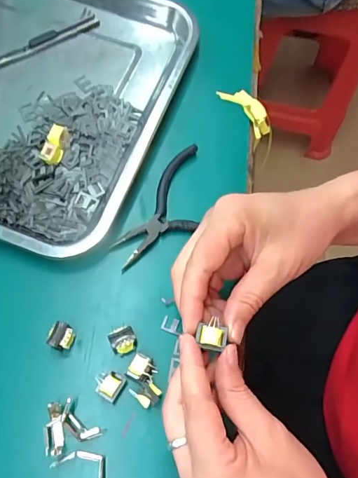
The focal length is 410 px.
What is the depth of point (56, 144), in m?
0.35
